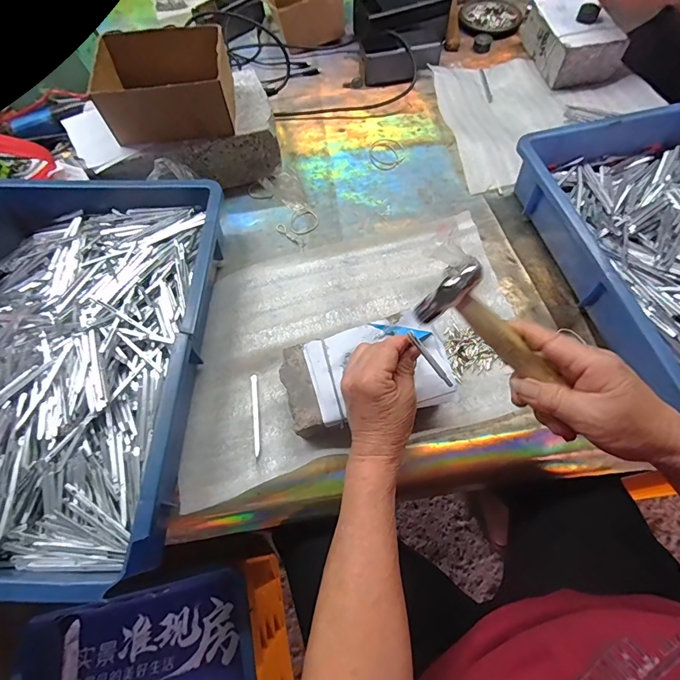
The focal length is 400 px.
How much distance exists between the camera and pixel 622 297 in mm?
390

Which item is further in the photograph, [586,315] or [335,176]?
[335,176]

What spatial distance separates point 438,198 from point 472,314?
311 mm

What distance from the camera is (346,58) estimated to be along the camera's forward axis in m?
0.69

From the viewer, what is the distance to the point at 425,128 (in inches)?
24.32

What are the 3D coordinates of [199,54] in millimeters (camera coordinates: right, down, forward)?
(-176, -357, 499)

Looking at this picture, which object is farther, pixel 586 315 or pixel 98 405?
pixel 586 315

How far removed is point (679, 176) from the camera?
20.08 inches

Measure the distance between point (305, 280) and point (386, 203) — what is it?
0.17 m

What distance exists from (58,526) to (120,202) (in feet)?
1.20

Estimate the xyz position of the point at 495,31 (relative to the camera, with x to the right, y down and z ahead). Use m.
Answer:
(0.273, -0.541, 0.700)

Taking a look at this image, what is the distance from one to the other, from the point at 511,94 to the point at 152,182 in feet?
1.84

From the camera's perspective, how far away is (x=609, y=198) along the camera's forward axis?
19.63 inches

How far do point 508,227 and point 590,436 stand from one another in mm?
345

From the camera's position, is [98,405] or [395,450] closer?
[395,450]

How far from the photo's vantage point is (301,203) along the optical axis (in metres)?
0.55

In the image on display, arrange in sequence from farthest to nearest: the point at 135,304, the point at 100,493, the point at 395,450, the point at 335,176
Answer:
1. the point at 335,176
2. the point at 135,304
3. the point at 100,493
4. the point at 395,450

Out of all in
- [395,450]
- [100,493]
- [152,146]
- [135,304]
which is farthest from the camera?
[152,146]

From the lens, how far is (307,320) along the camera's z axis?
0.46 metres

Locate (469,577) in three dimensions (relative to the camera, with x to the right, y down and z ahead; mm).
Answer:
(259, 476, 799)

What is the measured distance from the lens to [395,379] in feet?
1.13

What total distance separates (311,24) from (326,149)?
25.7 centimetres

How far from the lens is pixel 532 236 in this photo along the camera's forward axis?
20.48 inches
